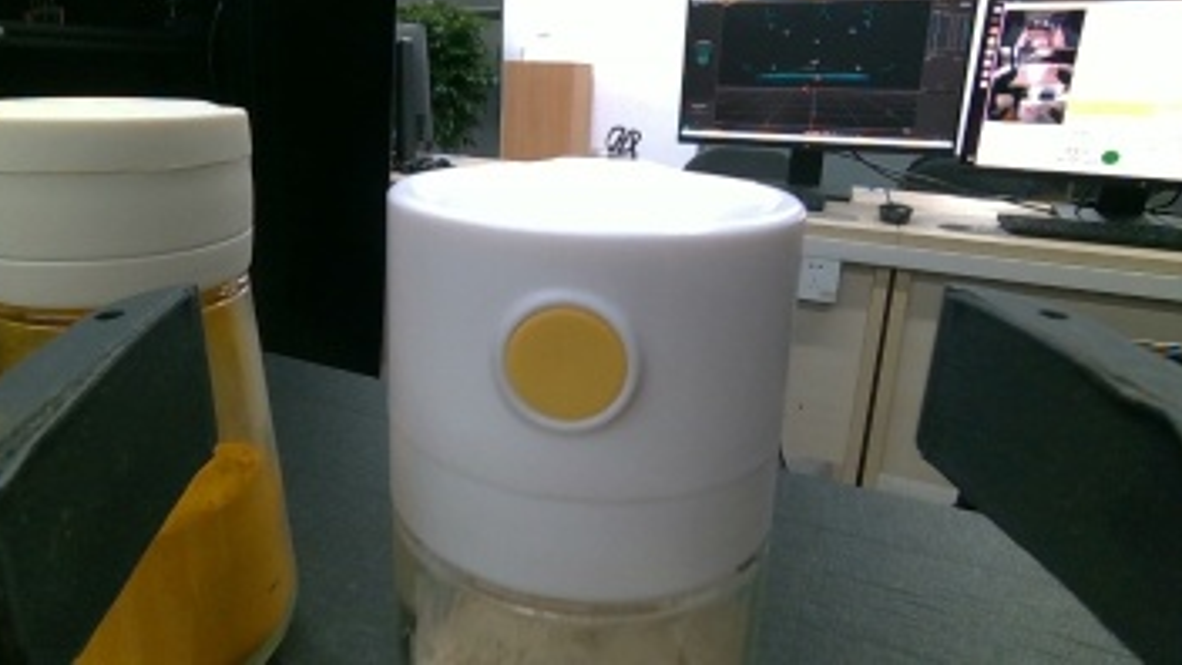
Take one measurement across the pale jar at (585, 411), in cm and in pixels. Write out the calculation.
Actual span: about 5.6 cm
Edges: (391, 411), (780, 411)
Span in pixels = 780 - 391 = 389 px
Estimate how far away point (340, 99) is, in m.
1.440
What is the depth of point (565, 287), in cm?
9.1
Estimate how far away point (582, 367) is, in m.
0.092
